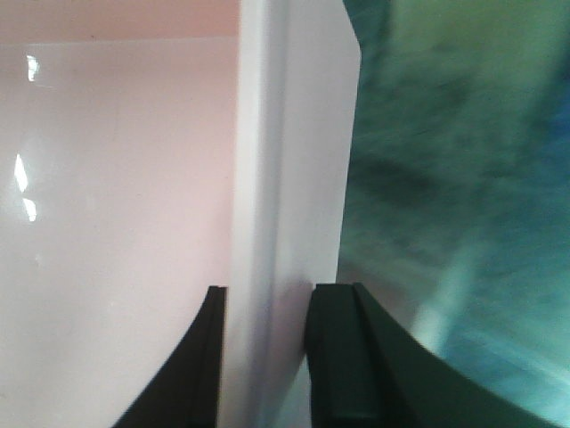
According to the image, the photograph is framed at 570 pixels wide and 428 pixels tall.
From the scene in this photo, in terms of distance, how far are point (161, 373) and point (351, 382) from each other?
34 millimetres

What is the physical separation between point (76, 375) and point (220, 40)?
0.535 ft

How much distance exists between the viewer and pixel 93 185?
19.7 centimetres

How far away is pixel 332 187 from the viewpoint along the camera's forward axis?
162mm

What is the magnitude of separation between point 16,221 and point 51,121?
52mm

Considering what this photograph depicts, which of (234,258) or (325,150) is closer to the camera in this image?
(234,258)

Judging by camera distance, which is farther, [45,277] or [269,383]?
[45,277]

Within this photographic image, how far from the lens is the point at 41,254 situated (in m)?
0.21

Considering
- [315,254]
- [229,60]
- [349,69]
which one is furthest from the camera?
[229,60]

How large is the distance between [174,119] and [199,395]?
0.440 feet

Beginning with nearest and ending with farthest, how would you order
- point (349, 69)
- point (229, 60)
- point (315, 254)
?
point (315, 254) → point (349, 69) → point (229, 60)

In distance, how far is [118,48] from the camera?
0.624ft

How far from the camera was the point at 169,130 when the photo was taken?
186 mm

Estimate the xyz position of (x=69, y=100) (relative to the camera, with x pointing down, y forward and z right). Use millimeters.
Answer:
(-45, 201, -97)

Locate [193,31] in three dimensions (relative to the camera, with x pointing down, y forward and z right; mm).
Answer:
(-67, 177, -36)

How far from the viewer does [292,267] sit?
10.4 centimetres

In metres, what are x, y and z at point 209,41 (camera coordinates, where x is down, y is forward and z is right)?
(-0.064, 0.180, -0.030)

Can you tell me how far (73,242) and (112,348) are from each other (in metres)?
0.05

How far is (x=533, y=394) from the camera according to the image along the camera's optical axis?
0.848ft

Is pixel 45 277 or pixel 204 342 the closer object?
pixel 204 342

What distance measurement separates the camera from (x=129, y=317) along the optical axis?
0.634ft

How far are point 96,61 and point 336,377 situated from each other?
0.567ft

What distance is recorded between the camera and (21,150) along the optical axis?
0.697ft
